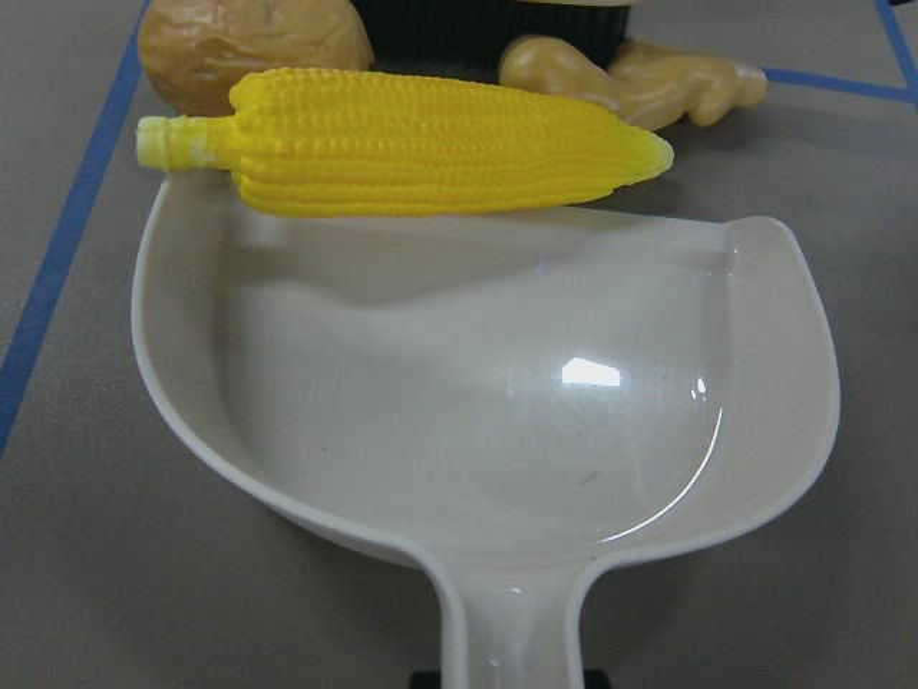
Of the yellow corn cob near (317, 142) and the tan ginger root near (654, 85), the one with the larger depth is the tan ginger root.
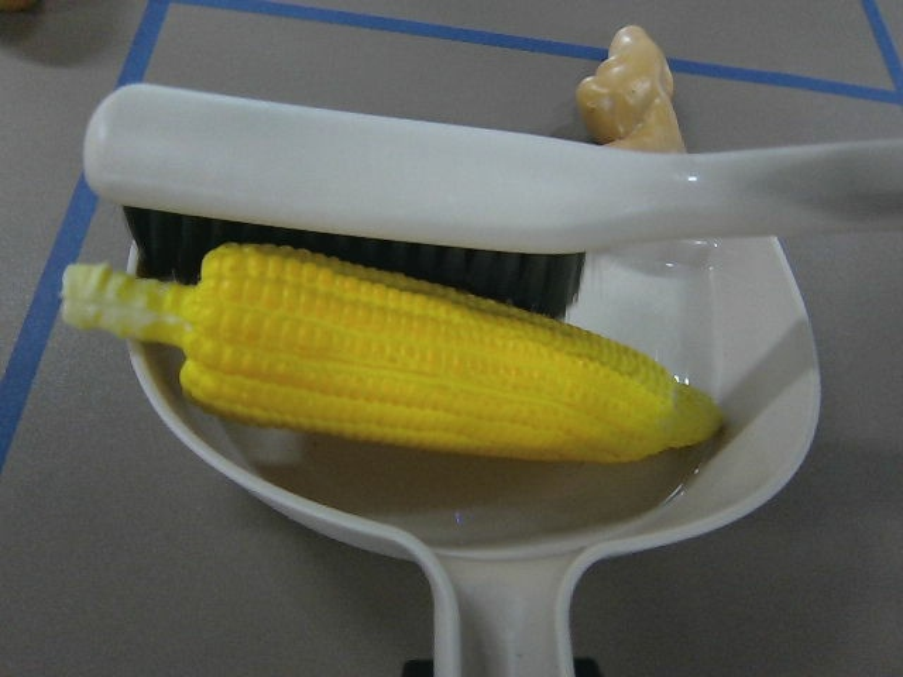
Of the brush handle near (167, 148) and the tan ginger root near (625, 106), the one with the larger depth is the tan ginger root.
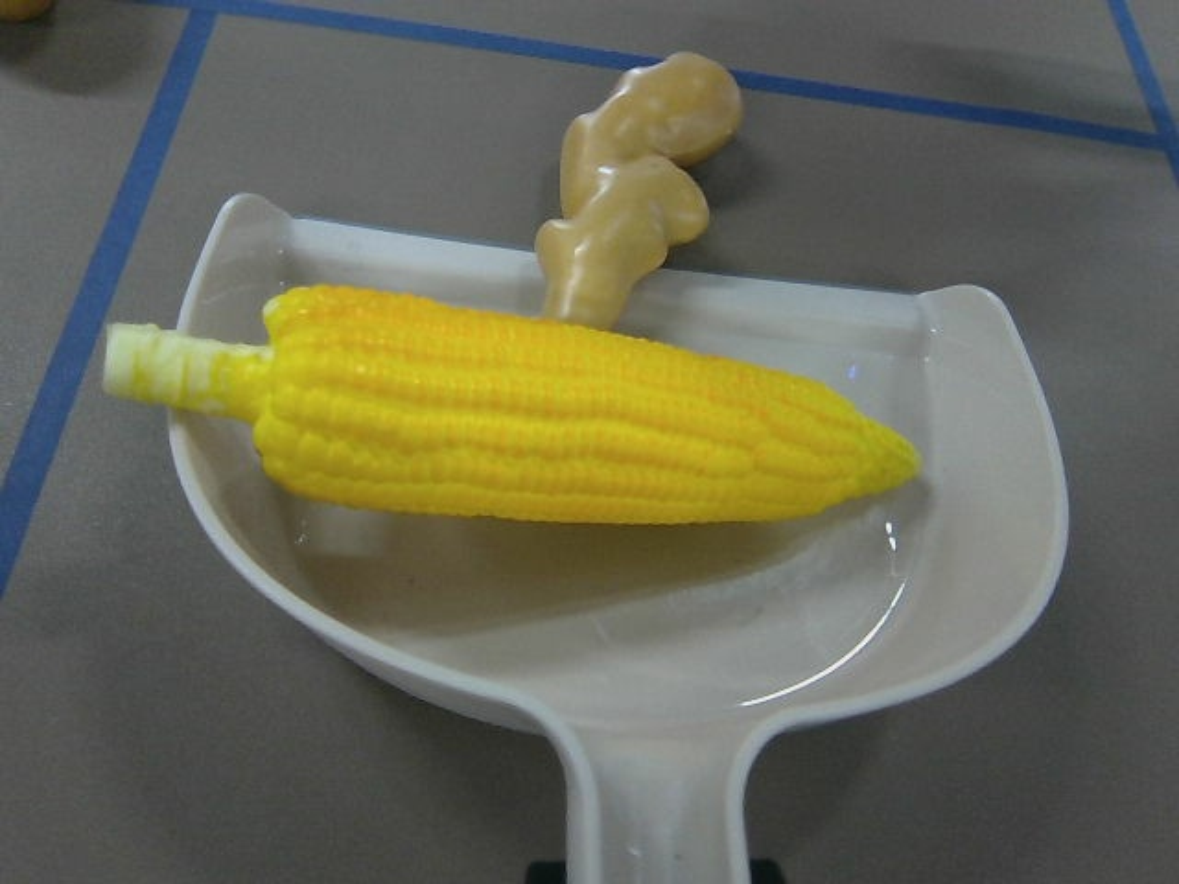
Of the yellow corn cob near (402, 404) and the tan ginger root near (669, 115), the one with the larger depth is the tan ginger root.
